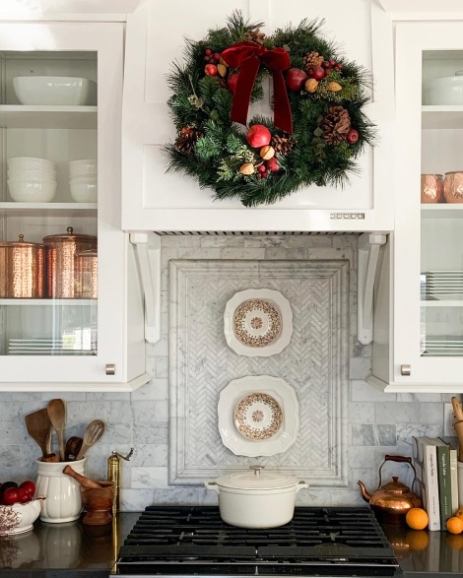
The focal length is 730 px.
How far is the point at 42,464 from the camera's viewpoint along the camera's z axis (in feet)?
7.57

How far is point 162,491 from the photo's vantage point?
2449 mm

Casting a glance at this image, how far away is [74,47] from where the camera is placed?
207 cm

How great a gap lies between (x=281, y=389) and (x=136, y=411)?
1.61 ft

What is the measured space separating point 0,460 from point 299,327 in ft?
3.59

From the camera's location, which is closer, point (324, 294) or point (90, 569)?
point (90, 569)

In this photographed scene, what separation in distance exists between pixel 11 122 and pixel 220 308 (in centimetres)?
87

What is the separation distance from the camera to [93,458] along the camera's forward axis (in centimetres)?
246

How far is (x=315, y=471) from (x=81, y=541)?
2.56 ft

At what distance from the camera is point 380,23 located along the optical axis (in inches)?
78.6

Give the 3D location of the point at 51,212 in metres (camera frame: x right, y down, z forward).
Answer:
(-0.51, -0.22, 2.10)

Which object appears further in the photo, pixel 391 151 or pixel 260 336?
pixel 260 336

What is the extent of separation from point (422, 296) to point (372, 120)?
50 centimetres

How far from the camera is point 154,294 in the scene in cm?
238

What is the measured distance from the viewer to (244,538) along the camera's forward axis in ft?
6.69

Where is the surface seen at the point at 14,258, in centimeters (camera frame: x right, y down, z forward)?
(-62, -9, 210)

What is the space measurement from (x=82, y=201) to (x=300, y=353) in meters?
0.88

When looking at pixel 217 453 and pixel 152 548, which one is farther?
pixel 217 453

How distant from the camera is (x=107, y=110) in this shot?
2060mm

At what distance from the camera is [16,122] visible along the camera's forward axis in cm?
210

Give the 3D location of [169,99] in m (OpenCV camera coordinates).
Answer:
(-0.16, -0.50, 1.95)
